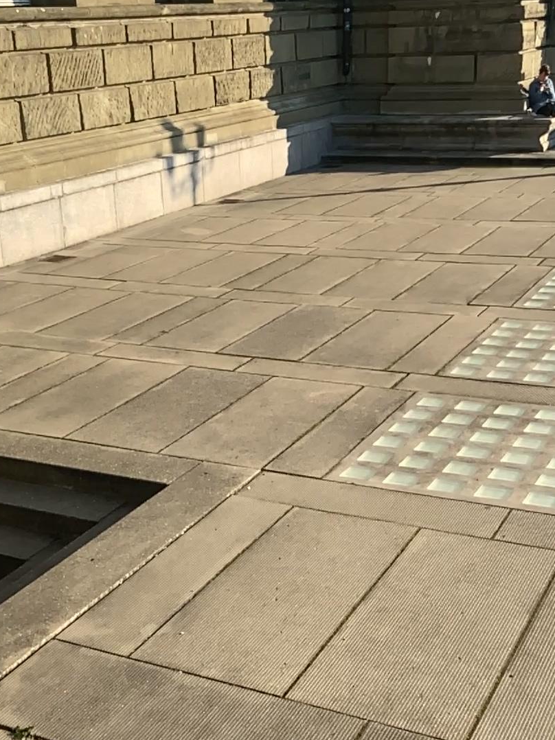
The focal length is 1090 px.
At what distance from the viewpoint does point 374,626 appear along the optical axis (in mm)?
4698

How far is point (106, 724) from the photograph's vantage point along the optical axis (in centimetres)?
414

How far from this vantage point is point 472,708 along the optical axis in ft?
13.5

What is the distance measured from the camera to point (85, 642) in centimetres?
475

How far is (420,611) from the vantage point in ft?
15.7
